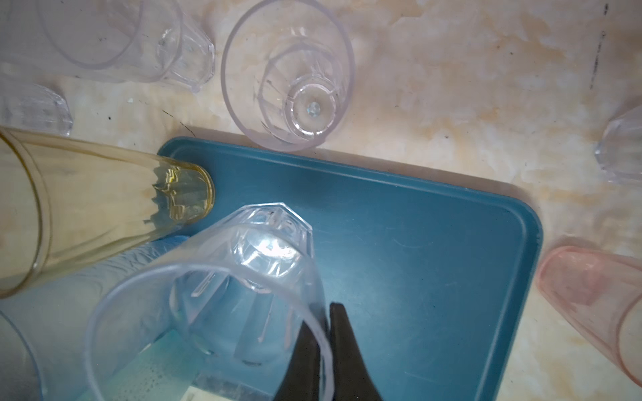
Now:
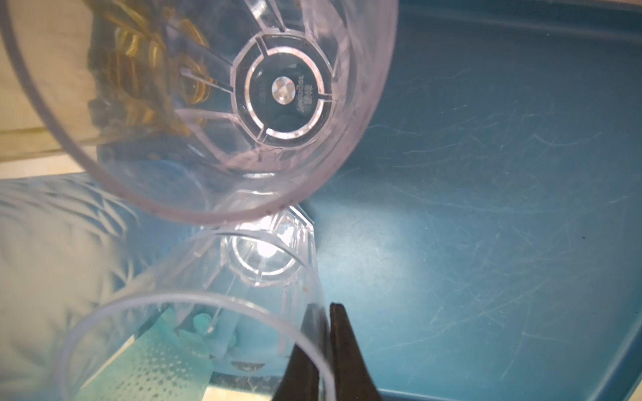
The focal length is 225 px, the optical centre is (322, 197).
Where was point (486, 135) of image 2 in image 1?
[362, 240]
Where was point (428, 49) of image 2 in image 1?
[326, 191]
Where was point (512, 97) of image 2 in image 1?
[374, 220]
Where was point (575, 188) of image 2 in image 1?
[420, 276]
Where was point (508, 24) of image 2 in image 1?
[368, 183]
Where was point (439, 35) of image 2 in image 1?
[331, 185]
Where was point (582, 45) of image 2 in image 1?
[410, 197]
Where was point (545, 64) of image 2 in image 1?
[390, 205]
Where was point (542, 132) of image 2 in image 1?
[394, 241]
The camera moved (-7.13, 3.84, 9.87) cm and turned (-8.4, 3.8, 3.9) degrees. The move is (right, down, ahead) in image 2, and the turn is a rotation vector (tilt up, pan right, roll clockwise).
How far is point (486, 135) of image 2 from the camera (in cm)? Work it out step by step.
Same point in image 1: (362, 240)
Lens distortion: small
With the camera's turn undone = (362, 240) rotated by (8.4, -3.8, -3.9) degrees = (348, 204)
Parallax in x = 348 − 486 = -138 px
Pixels from centre = 348 − 322 = 26 px
Depth = (focal length × move right − pixels from centre × move ahead) ÷ parallax = (225 × (-7.13) − 26 × 9.87) ÷ (-138) = (-1604.25 − 256.62) ÷ (-138) = -1860.87 ÷ (-138) = 13.5 cm
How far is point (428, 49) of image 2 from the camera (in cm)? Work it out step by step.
Same point in image 1: (326, 191)
Lens distortion: small, but non-square pixels can throw off triangulation
Depth by eye ≈ 12.5 cm
